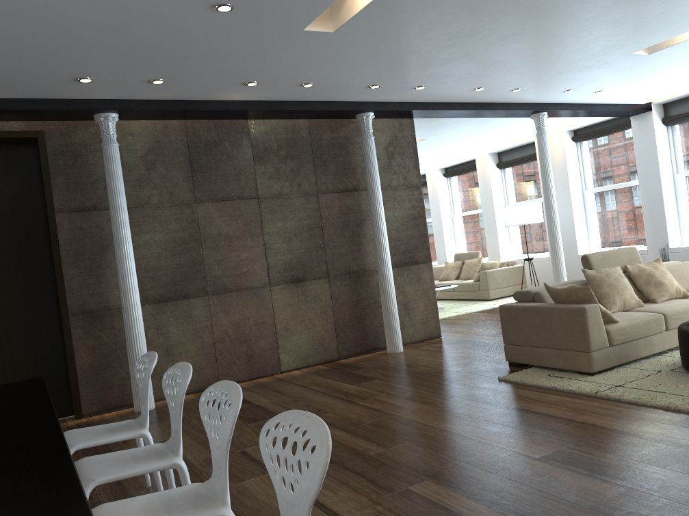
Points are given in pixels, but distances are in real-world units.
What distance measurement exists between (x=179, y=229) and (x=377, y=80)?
2.59 meters

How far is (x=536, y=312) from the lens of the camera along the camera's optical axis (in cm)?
534

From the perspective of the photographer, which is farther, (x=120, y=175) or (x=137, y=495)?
(x=120, y=175)

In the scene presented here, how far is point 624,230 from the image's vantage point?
10752mm

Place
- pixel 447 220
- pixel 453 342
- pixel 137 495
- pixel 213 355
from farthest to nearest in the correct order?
1. pixel 447 220
2. pixel 453 342
3. pixel 213 355
4. pixel 137 495

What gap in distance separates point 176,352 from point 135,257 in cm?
107

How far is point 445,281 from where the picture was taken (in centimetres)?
1267

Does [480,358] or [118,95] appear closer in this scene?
[118,95]

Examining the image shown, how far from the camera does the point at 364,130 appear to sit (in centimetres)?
727

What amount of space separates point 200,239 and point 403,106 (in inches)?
115

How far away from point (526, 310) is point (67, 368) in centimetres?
442

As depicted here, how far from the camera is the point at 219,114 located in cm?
642

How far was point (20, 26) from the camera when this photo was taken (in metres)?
3.93

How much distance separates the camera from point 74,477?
1.73m

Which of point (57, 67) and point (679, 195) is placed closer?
point (57, 67)

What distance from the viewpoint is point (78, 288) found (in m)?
5.92

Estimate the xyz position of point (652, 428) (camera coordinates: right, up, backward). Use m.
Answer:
(1.83, -1.01, -3.60)

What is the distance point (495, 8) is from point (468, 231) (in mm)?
9935

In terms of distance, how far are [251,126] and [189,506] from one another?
5.27 m

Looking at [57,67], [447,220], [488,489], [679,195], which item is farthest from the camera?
[447,220]

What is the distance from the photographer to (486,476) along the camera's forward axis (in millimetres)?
3209

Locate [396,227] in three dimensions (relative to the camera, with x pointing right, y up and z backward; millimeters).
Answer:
(663, 393, -7732)

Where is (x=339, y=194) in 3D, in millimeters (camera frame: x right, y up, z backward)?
(-58, 772, -7361)
